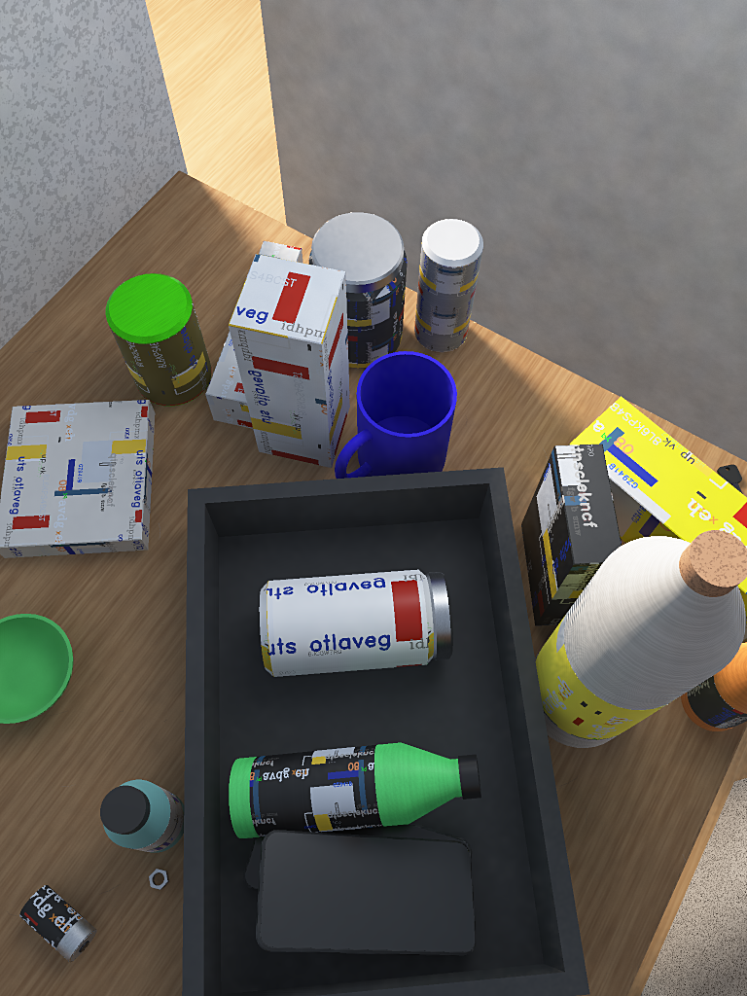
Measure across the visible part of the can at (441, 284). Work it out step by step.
Actual size ≈ 5.0 cm
Endpoints: (419, 282), (475, 289)
Apparent size = √((475 − 419)² + (289 − 282)²) = 56 px
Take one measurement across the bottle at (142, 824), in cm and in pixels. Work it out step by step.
Actual size ≈ 4.6 cm
Endpoints: (142, 780), (142, 850)
Apparent size = 850 − 780 = 70 px
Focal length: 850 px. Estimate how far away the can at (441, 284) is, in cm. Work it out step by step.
Distance = focal length × actual size ÷ apparent size = 850 × 5.0 ÷ 56 = 75.9 cm
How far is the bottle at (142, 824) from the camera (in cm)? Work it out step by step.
Distance = focal length × actual size ÷ apparent size = 850 × 4.6 ÷ 70 = 55.9 cm
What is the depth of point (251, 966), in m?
0.614
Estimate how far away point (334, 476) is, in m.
0.784
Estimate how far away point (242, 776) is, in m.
0.611
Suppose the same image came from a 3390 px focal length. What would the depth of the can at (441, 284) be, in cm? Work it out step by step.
Distance = focal length × actual size ÷ apparent size = 3390 × 5.0 ÷ 56 = 302.7 cm
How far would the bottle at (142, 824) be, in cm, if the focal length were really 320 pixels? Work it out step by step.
Distance = focal length × actual size ÷ apparent size = 320 × 4.6 ÷ 70 = 21.0 cm
